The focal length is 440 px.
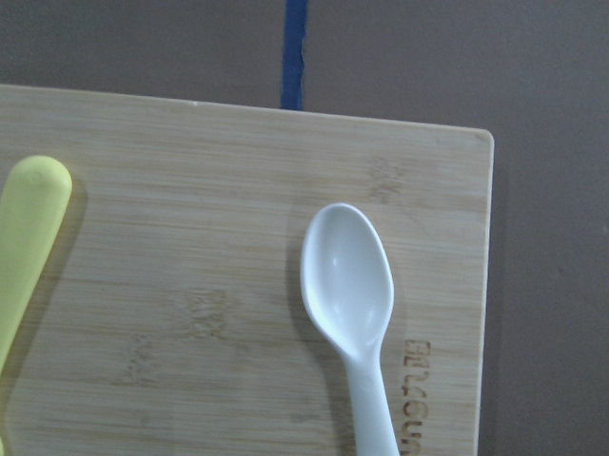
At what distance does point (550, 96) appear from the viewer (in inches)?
7.63

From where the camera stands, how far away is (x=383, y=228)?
0.580 ft

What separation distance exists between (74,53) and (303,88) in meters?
0.096

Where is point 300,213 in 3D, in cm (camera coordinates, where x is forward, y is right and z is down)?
(17.6, -0.2, -0.7)

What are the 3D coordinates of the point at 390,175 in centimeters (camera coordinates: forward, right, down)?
(17.9, 3.5, -2.2)

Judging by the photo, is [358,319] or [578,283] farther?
[578,283]

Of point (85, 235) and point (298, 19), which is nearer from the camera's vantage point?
point (85, 235)

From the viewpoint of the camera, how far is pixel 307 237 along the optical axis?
0.168m

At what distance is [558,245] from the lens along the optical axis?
19.1 cm

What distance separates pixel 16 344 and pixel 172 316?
0.059 metres

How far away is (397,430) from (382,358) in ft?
0.094

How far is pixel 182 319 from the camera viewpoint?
171 millimetres

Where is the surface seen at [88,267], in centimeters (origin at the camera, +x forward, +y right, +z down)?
(17.0, -8.3, 1.4)

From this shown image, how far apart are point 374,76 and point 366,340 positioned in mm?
110

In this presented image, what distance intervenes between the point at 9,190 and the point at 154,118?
0.059 metres

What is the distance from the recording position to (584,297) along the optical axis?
0.191m

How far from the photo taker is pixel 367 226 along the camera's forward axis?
171 mm

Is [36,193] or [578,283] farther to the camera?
[578,283]

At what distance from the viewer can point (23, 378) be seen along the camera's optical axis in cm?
16.6

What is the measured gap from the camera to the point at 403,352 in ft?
0.571
